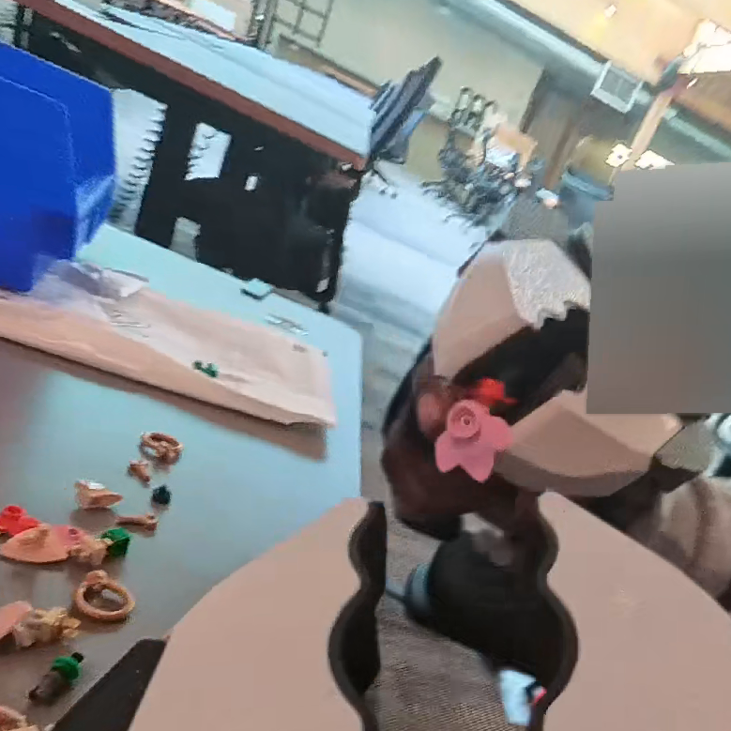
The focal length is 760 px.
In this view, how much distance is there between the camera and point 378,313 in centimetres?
389.9

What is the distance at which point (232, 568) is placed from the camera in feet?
0.990

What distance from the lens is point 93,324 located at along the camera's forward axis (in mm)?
450

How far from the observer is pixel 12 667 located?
0.710 ft

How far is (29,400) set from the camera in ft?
1.221

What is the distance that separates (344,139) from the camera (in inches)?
74.05

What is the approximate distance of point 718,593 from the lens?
0.331 metres
